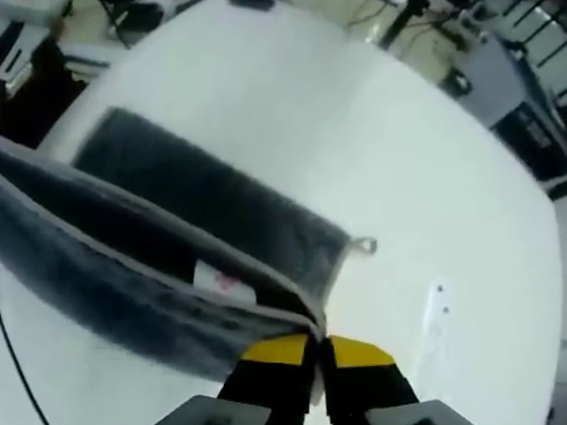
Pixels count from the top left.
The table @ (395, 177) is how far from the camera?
35.3 cm
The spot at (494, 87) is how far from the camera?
149.4 cm
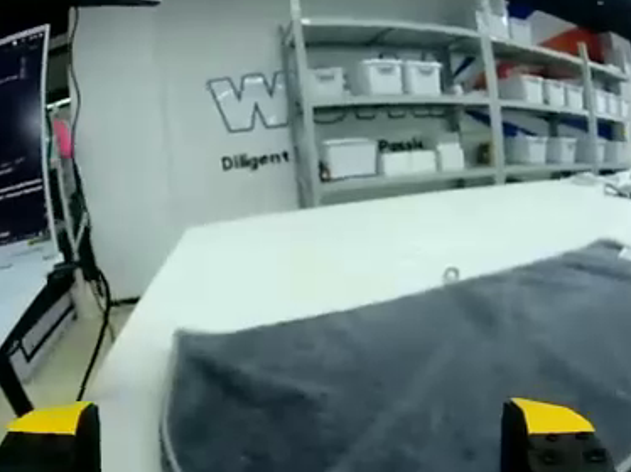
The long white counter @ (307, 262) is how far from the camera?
61.4 cm
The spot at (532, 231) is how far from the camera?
63.8 cm
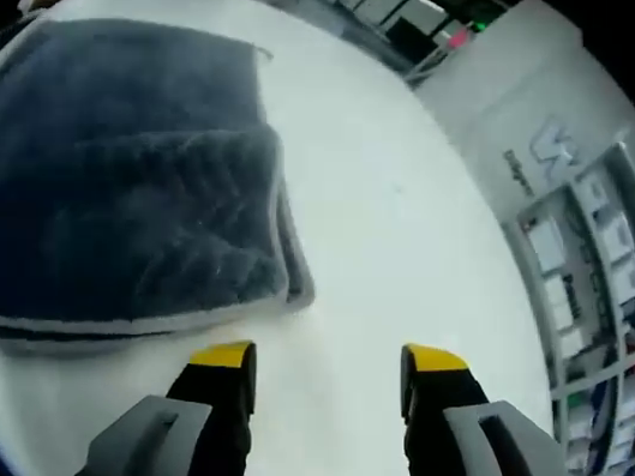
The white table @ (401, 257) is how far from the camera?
24.3 cm
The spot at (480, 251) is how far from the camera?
41.2 cm
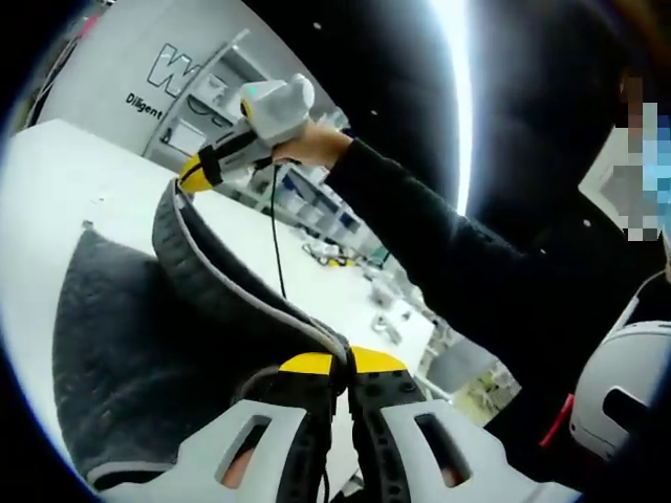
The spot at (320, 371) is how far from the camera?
8.0 cm
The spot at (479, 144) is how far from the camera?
225.1 cm
